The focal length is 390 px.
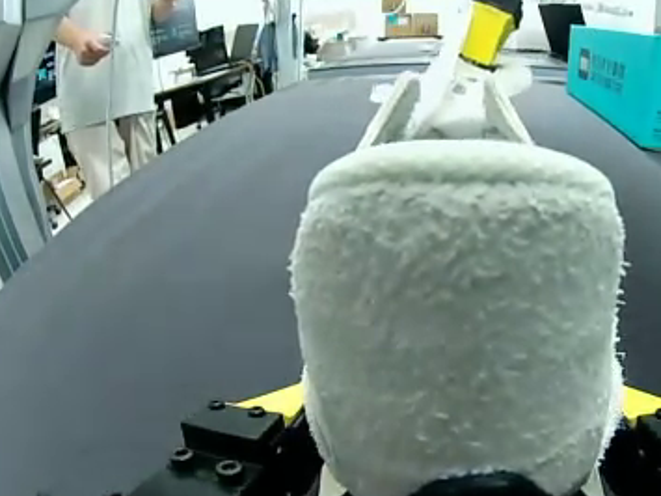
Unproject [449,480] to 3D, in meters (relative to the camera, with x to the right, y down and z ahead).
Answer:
(0.017, 0.040, 0.057)

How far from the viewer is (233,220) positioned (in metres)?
0.309

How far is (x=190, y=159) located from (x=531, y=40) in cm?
185.7

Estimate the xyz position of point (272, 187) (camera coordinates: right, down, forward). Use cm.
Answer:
(-5.5, -5.4, 35.6)

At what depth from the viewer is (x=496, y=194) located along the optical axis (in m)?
0.053

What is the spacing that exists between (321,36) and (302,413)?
15.327ft

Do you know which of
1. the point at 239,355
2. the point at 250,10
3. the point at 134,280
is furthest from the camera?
the point at 250,10

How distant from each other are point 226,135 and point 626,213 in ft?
1.769

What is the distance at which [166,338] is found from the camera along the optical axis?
20.2 centimetres

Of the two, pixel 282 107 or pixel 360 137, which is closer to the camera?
pixel 360 137

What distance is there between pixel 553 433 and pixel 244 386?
0.455ft

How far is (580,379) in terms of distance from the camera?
54mm

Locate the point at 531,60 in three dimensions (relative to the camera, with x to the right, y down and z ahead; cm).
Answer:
(68.1, -69.3, 116.3)

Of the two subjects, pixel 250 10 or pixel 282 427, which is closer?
pixel 282 427

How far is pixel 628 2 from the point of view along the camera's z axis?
273.4cm

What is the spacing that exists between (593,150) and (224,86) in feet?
6.764

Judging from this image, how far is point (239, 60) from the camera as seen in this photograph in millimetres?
2259

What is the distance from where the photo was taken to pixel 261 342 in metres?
0.189

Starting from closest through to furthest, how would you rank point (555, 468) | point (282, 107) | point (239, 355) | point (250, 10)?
point (555, 468) → point (239, 355) → point (282, 107) → point (250, 10)

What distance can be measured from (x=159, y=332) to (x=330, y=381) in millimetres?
174

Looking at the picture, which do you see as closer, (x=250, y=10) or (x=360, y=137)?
(x=360, y=137)

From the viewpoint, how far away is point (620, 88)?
14.74 inches

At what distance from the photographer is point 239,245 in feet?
0.901
